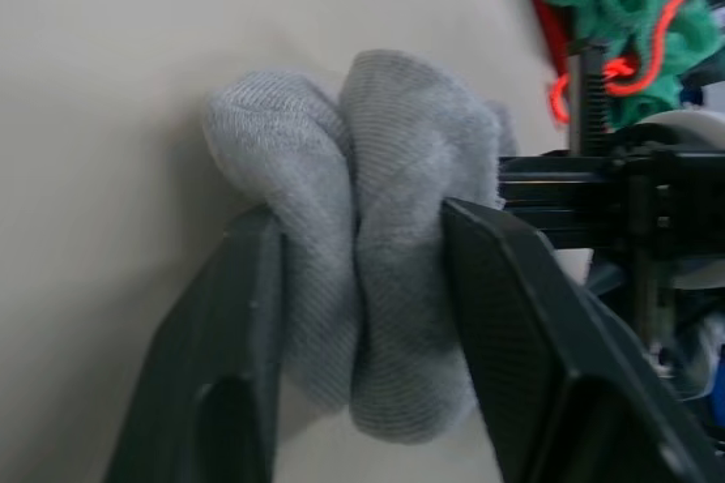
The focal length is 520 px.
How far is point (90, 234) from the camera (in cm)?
8.6
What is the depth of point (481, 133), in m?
0.104
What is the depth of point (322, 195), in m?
0.092
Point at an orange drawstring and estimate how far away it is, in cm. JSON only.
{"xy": [618, 67], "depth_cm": 33.8}
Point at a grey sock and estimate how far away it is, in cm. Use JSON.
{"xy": [276, 135], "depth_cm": 9.6}
